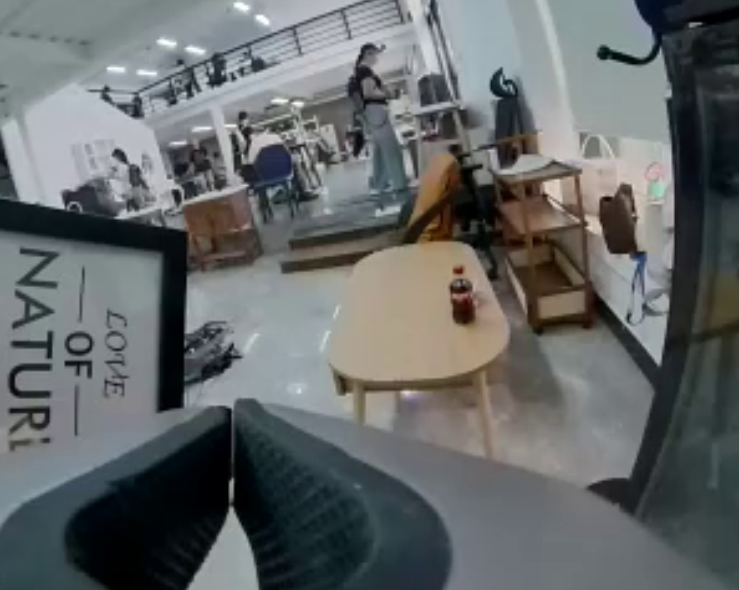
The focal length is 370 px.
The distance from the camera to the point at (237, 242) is 3.70 m.
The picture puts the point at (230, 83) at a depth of 4.50 m.
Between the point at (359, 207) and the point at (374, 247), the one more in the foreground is the point at (374, 247).
